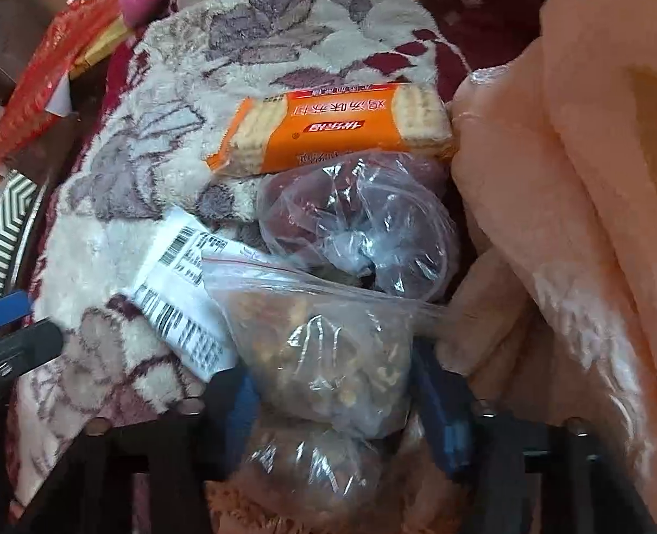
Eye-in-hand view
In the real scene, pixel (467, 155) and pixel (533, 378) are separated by 86 mm, point to point.
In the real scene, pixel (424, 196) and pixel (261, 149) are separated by 82 mm, point to point.
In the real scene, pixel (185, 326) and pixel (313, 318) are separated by 63 mm, point to point.
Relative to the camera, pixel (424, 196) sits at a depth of 112 mm.
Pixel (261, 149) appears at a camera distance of 150 mm.
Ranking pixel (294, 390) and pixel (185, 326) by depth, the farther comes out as pixel (185, 326).
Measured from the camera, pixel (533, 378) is 98 mm away.
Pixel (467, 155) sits 113 mm from the camera.
